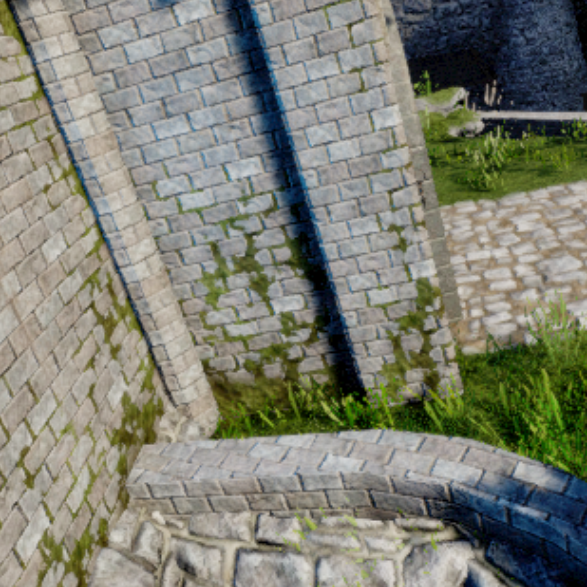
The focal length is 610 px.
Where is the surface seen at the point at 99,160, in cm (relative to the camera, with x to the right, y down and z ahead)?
(-183, -127, 552)

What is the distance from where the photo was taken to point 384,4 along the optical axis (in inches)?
267

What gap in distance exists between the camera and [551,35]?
2176 centimetres

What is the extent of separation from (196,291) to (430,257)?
7.86 feet

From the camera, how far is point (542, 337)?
22.1ft

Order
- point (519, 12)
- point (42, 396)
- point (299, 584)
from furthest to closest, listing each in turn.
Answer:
1. point (519, 12)
2. point (299, 584)
3. point (42, 396)

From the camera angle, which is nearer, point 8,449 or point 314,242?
point 8,449

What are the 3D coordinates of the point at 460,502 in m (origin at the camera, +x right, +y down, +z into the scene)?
(1.19, 1.46, 4.69)

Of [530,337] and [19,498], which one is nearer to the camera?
[19,498]

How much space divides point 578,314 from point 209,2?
521 centimetres

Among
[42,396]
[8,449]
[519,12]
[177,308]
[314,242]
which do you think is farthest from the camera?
[519,12]

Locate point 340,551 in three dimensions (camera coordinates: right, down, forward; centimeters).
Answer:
(35, 194, 500)

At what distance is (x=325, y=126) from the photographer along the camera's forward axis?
5205 mm

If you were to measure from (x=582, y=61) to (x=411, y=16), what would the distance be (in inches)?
273

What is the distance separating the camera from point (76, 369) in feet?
16.9

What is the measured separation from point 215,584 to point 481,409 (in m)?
2.88

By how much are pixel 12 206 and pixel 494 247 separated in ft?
22.1

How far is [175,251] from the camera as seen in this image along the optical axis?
20.3ft

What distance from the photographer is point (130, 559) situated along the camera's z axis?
207 inches

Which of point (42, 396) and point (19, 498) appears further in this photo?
point (42, 396)

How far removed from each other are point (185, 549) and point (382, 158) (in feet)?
12.4

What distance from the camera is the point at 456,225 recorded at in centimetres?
1003

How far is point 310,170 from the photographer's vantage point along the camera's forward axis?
5409mm
